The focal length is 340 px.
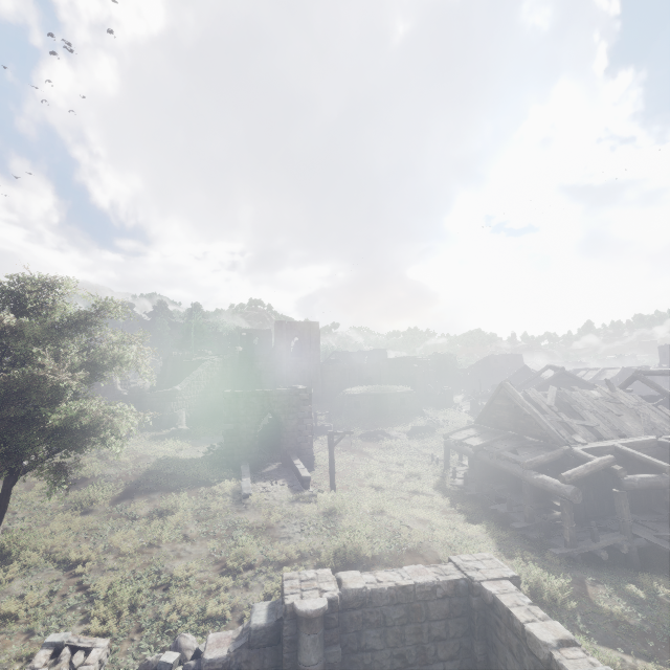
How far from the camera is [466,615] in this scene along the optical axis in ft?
28.0

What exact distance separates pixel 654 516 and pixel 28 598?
23.7m

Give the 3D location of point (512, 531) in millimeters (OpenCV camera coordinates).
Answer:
(8173, 9041, 15430)

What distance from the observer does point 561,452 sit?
1631cm

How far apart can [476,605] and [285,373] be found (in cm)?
3690

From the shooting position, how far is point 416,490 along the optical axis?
20.3 metres

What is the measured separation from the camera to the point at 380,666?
8.06m

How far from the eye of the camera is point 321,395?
4503cm

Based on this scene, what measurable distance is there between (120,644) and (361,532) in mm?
8336

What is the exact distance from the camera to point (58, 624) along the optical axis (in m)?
8.89

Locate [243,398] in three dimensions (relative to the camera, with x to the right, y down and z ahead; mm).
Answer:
(-6187, 4278, 22625)

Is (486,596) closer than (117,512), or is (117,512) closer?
(486,596)

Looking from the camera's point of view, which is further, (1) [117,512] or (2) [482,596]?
(1) [117,512]

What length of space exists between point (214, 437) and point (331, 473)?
15847 mm

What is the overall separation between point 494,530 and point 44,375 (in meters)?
18.2

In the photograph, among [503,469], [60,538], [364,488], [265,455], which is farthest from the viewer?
[265,455]

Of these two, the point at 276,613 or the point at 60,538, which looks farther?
the point at 60,538

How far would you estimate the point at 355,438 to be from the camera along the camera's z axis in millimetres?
31750

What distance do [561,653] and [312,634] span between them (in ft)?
16.2

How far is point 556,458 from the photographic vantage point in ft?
53.2

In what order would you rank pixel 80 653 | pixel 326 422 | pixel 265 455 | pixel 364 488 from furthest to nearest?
pixel 326 422 > pixel 265 455 > pixel 364 488 > pixel 80 653

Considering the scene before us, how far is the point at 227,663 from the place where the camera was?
751 centimetres

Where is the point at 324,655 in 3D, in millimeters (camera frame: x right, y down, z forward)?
(-249, 7262, 7582)
